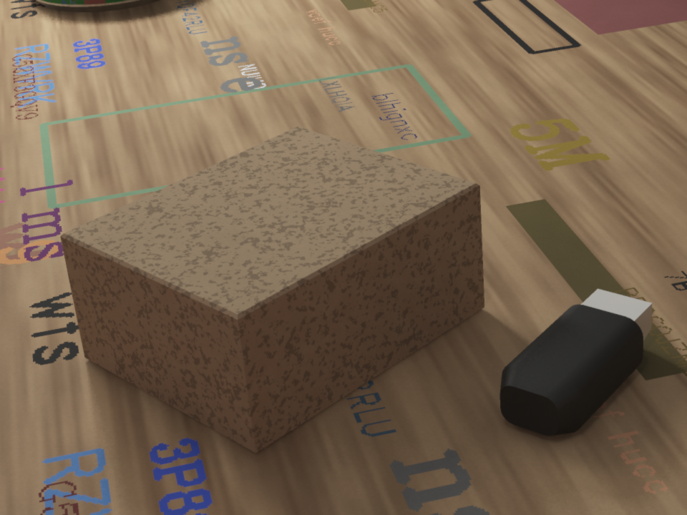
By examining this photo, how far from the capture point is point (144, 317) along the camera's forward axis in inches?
13.63

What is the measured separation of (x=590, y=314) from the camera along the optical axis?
0.349 m

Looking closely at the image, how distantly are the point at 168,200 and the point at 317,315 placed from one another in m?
0.063

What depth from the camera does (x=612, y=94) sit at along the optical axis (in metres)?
0.517

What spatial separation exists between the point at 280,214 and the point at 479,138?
0.149 meters

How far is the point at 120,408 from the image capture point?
35.7 cm

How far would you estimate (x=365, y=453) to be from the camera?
33.1 centimetres

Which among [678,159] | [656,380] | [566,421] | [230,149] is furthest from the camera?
[230,149]

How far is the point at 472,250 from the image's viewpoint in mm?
373

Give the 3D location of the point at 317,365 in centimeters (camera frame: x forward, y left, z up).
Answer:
(34.0, 0.6, -2.7)

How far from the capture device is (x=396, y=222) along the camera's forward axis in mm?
350

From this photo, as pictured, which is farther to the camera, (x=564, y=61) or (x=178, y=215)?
(x=564, y=61)

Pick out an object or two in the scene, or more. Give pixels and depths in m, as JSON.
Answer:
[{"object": "plug", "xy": [575, 364], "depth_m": 0.329}]

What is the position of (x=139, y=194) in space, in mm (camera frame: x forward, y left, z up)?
(472, 70, 22)

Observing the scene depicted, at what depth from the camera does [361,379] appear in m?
0.354

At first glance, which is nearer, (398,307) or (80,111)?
(398,307)

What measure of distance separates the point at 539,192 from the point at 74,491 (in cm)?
19.2

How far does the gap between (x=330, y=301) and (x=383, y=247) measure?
0.021 meters
